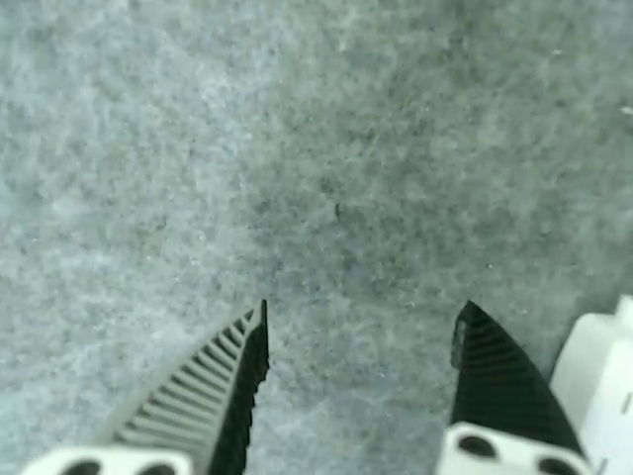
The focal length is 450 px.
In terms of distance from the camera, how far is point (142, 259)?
12.7cm

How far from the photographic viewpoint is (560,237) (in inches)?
5.16

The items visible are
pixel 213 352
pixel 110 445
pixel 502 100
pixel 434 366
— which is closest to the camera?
pixel 110 445

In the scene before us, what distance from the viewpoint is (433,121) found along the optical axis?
120mm

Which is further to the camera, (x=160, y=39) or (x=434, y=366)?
(x=434, y=366)

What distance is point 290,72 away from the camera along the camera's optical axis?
0.378 feet

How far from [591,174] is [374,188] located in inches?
2.43

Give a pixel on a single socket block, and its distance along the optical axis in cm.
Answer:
(597,380), 12.4 cm

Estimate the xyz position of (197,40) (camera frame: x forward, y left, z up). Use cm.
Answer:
(11.2, 2.9, 4.9)

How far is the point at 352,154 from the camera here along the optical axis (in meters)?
0.122

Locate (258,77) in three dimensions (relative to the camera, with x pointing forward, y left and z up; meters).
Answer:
(0.115, 0.014, 0.041)

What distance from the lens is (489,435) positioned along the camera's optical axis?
7.7 centimetres

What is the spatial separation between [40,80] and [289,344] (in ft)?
0.320

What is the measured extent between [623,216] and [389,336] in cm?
7.7

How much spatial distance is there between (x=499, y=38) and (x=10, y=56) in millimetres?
124

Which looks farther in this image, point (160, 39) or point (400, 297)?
point (400, 297)

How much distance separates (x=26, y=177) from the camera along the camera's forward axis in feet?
0.391

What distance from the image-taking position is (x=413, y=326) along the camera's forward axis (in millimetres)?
136
